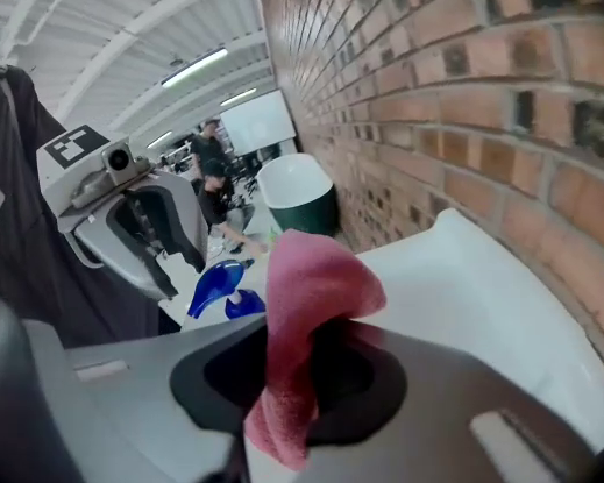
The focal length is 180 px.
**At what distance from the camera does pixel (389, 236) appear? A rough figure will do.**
It's 60 centimetres away.

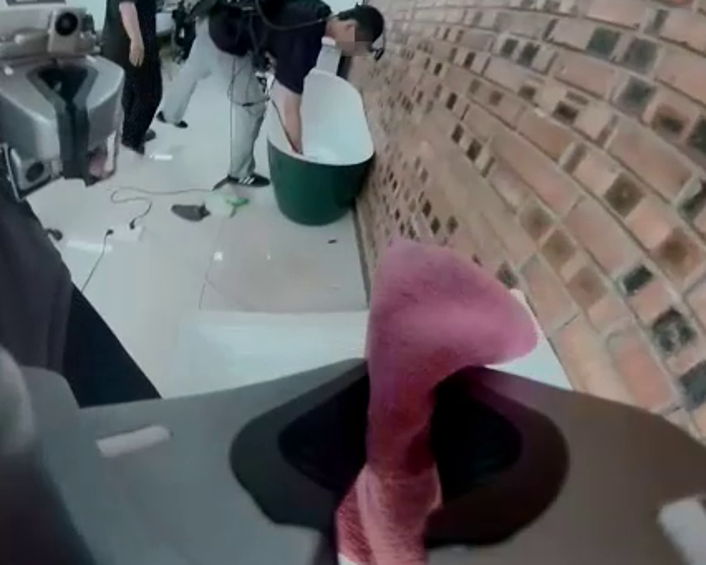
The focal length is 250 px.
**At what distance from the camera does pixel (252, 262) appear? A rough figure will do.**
It's 132 centimetres away.

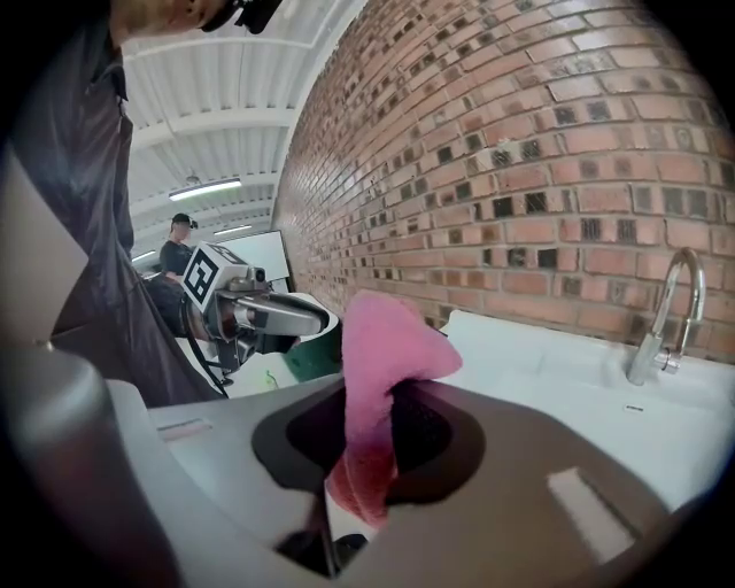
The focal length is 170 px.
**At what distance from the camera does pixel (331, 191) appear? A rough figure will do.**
It's 101 centimetres away.

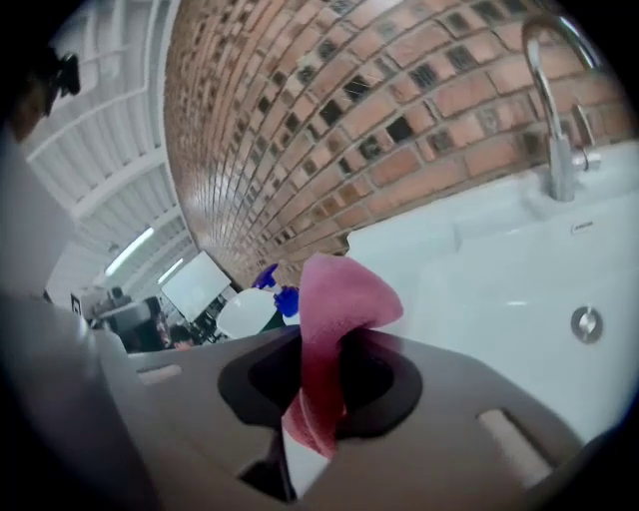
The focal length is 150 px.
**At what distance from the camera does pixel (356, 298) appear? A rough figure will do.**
It's 8 centimetres away.

